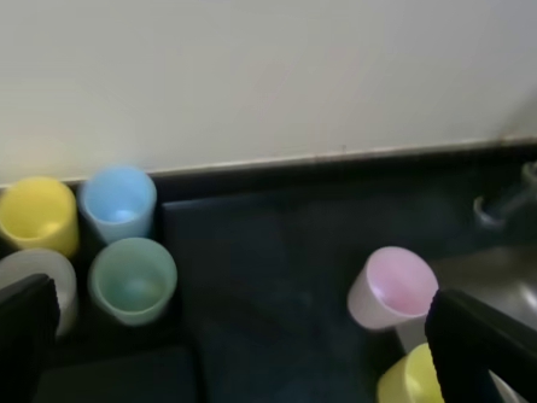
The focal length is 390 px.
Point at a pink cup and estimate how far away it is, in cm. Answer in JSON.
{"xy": [395, 286], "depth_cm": 43.9}
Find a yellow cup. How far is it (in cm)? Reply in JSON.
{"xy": [33, 208], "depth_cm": 42.8}
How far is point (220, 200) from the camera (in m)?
0.542
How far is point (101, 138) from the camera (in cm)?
41.6
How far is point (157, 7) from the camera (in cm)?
32.2
